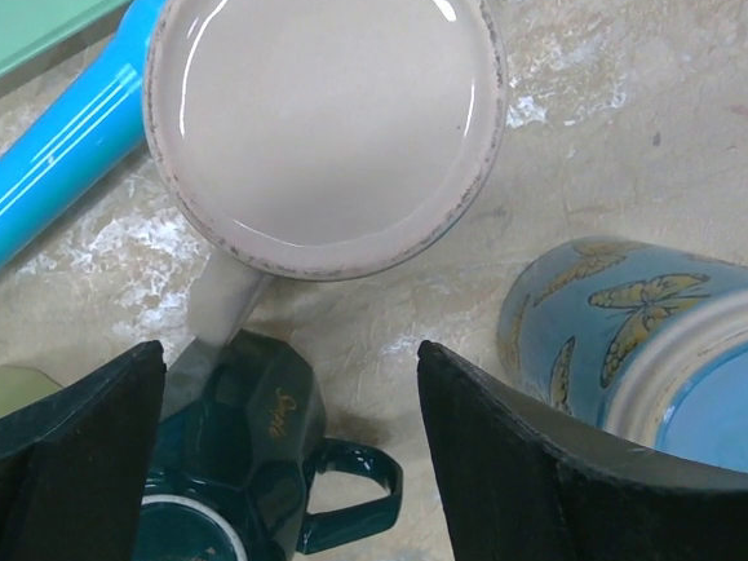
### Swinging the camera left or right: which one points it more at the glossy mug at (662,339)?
Right

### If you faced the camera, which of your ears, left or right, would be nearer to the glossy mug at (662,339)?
Left

